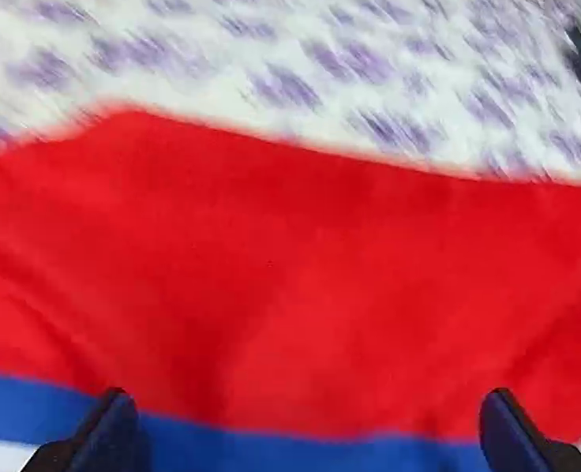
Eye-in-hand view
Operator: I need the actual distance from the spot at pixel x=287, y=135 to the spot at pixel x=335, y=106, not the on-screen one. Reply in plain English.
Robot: Somewhere around 5.4 cm.
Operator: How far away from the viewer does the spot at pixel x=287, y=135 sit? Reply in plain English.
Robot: 27.5 cm, roughly.
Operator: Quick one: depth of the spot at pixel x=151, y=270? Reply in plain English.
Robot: Depth: 17.6 cm.
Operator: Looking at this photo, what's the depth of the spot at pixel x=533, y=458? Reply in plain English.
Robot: I'd say 8.0 cm.
